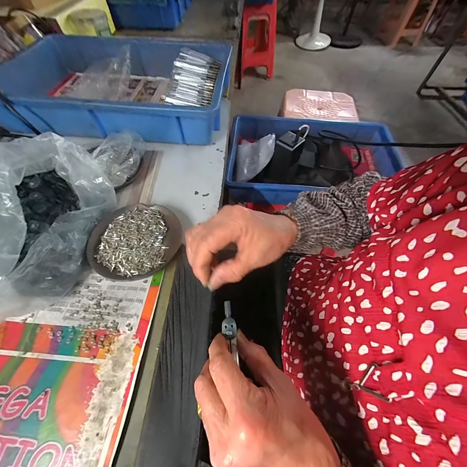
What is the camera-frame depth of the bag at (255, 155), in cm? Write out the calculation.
Edge pixels: (245, 140), (245, 181)
Real size across the view ≈ 11.4 cm
Size in pixels = 181 - 140 = 41 px
Focal length ≈ 210 px
Depth = focal length * real size / size in pixels = 210 * 11.4 / 41 = 58.4 cm
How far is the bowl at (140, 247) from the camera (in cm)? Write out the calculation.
Edge pixels: (87, 242), (181, 242)
Real size across the view ≈ 12.6 cm
Size in pixels = 181 - 87 = 94 px
Depth = focal length * real size / size in pixels = 210 * 12.6 / 94 = 28.1 cm
